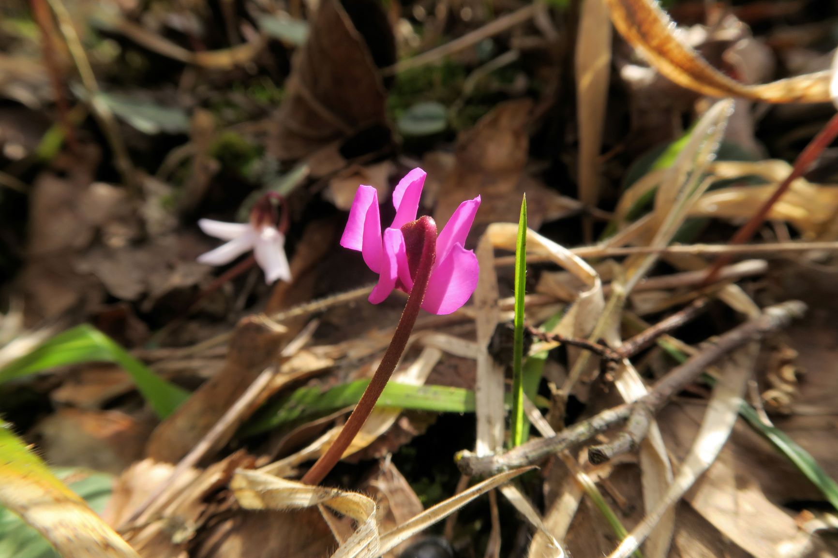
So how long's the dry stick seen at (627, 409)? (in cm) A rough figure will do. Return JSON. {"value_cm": 5}
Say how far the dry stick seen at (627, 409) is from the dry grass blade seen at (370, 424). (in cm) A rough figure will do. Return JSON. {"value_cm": 4}
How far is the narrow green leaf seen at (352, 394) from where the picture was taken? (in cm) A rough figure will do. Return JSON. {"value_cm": 10}
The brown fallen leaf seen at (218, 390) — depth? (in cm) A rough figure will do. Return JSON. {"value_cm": 11}
